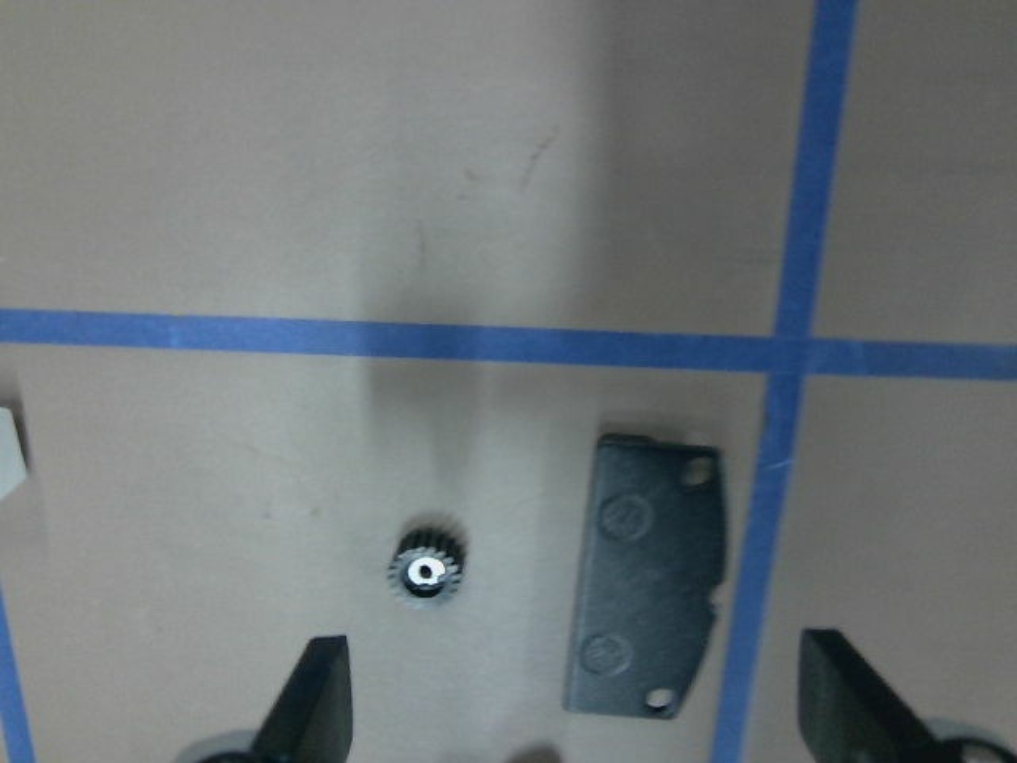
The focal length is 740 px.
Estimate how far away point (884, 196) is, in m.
0.187
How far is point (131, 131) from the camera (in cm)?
19.3
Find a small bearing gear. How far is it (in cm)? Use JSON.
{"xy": [425, 571], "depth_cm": 21.8}
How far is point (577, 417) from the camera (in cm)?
20.9
